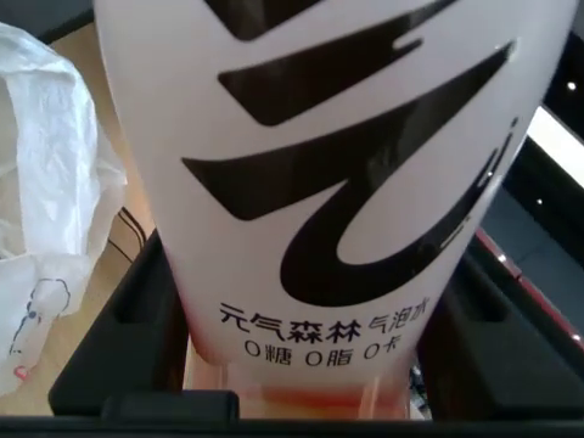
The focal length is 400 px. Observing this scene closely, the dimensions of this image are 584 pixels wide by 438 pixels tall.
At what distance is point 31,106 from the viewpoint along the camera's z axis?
1.035ft

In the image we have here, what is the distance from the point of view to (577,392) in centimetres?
6.8

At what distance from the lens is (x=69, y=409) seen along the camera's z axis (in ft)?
0.203

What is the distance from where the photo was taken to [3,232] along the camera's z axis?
1.057ft

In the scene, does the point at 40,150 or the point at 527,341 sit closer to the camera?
the point at 527,341

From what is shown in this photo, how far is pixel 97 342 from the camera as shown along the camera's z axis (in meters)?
0.073

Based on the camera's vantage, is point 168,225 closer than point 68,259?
Yes

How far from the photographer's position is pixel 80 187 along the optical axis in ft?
1.033

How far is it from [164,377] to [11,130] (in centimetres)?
36.2

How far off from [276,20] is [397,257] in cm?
3.9

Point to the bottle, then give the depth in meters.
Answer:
(348, 183), 0.054 meters

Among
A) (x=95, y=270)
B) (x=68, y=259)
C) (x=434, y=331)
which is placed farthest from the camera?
(x=95, y=270)

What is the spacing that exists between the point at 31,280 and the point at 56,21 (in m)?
0.279

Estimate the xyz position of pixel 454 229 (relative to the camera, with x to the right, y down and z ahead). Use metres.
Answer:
(0.026, 0.002, 0.065)

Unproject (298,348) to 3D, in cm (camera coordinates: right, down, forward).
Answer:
(0.1, 2.5, 7.6)

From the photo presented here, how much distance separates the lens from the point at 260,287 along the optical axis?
6.7cm

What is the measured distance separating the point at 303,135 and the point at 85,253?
12.75 inches

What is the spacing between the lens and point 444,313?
3.36 inches
